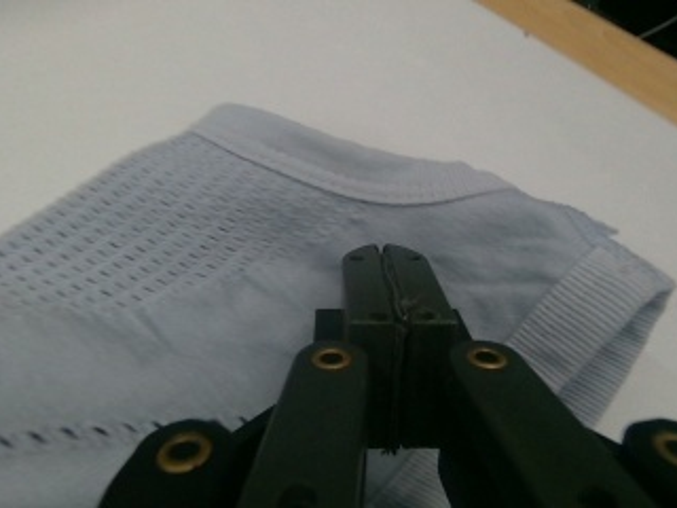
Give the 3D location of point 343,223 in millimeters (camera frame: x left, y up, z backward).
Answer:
(-1, 8, -118)

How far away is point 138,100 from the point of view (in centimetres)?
16.8

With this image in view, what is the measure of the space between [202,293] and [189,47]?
0.129m

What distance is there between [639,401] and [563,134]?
11.2 cm

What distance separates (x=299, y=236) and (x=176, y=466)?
0.235 feet

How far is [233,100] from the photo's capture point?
173mm

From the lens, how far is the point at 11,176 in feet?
0.468

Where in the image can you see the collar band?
[350, 176]

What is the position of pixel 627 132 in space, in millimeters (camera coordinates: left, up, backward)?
(-121, 51, -190)

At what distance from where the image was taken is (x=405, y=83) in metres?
0.191

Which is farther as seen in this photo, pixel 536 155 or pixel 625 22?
pixel 625 22

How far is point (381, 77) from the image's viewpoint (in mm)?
191

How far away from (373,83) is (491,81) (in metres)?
0.054

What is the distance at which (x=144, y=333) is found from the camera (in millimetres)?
97

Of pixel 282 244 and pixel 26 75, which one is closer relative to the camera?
pixel 282 244

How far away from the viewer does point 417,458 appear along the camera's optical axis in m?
0.085

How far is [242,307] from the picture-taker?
105 millimetres

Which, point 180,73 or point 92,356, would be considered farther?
point 180,73
